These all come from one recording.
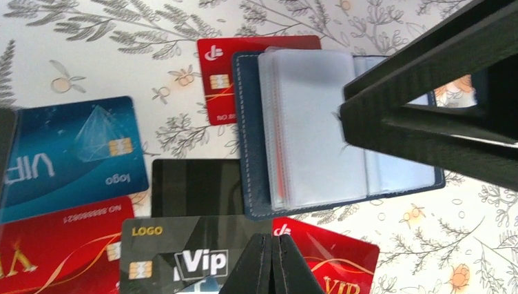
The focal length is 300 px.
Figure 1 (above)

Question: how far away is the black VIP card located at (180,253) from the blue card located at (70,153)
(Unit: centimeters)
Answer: 7.9 centimeters

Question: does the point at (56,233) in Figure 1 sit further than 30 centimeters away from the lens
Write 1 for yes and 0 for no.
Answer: 0

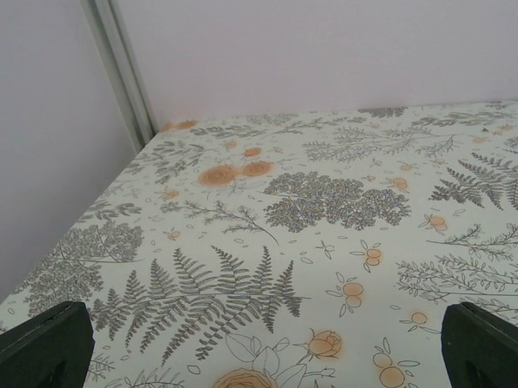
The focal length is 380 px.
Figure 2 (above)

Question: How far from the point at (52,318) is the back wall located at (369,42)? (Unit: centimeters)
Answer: 43.8 centimeters

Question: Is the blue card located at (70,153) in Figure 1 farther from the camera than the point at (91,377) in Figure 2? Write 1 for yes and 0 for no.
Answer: 0

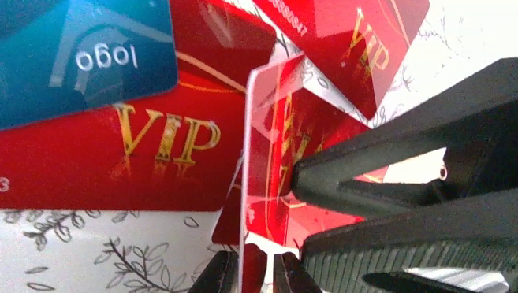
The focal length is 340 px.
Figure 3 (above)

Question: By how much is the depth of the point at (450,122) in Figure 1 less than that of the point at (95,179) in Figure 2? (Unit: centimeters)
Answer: 31.9 centimeters

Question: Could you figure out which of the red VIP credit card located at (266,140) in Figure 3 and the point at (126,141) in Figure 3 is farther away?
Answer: the red VIP credit card located at (266,140) in Figure 3

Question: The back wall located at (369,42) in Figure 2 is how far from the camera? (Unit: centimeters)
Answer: 43.1 centimeters

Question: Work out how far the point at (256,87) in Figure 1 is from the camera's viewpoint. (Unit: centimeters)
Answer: 18.4 centimeters

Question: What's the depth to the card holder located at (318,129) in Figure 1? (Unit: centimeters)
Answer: 18.2 centimeters

